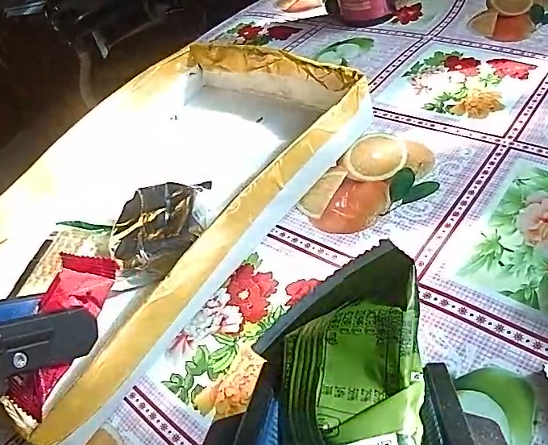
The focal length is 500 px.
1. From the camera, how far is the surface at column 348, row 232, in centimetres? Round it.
Somewhere near 26 cm.
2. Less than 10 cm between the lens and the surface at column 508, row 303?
no
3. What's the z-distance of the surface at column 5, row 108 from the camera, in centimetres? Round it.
Around 260 cm.
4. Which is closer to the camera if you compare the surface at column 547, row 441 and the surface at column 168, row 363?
The surface at column 547, row 441.
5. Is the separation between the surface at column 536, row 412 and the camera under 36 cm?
yes
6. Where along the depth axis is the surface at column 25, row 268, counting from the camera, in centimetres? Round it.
Looks like 30 cm.
